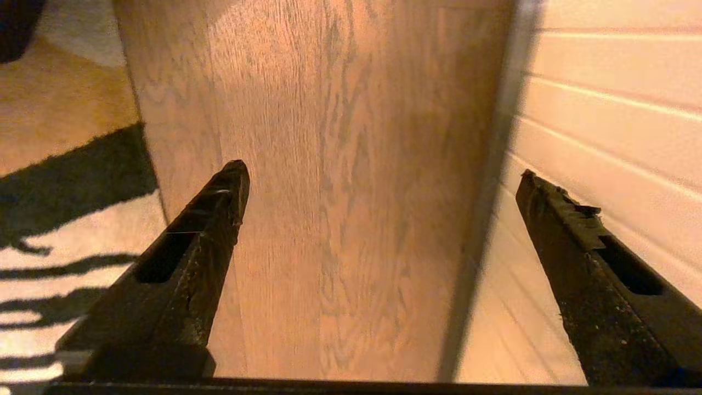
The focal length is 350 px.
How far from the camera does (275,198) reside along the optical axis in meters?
0.502

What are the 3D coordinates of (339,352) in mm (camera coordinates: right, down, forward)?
(-26, 283, 649)

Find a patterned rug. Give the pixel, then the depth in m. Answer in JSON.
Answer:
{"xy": [66, 181], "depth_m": 0.461}

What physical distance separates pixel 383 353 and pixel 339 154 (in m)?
0.402

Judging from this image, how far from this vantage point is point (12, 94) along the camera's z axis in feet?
1.352

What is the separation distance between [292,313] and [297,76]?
1.262ft

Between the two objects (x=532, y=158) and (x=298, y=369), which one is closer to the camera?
(x=532, y=158)

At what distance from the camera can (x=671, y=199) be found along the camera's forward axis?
0.231 metres

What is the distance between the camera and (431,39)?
1.406 ft

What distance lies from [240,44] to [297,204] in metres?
0.221

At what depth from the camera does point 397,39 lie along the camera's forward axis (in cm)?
42.5

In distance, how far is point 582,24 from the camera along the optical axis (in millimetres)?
314

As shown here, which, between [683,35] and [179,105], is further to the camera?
[179,105]

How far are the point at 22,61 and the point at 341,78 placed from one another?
1.204 feet

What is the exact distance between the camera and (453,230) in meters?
0.555

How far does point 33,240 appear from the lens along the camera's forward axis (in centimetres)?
49.2

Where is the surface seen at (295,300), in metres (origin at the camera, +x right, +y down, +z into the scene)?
(-0.097, 0.169, 0.587)
